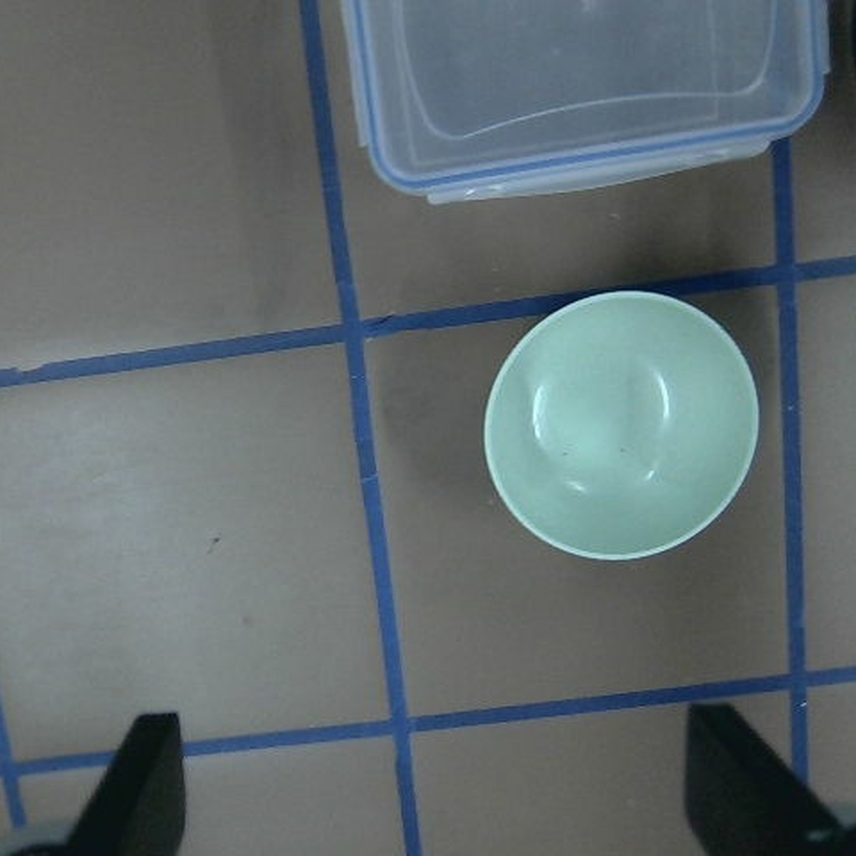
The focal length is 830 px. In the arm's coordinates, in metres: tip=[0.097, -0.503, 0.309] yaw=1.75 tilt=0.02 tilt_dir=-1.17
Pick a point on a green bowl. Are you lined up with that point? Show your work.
Green bowl: pixel (623, 411)
Where the gripper would land: (402, 464)
Error right in the picture ≈ 0.123 m
Error up in the picture ≈ 0.029 m
Picture right, in the arm's axes = (cos(yaw), sin(yaw)) = (cos(1.75), sin(1.75)) = (-0.178, 0.984)
Picture up, in the arm's axes = (-sin(yaw), cos(yaw)) = (-0.984, -0.178)
Move = error right × picture right + error up × picture up = 0.123 × (-0.178, 0.984) + 0.029 × (-0.984, -0.178) = (-0.050, 0.116) m
Goal = tip + move = (0.097, -0.503) + (-0.050, 0.116) = (0.047, -0.387) m
Distance to move = √((-0.050)² + 0.116²) = 0.126 m
Lined up (within 0.02 m)? 0.126 ≥ 0.02, so no
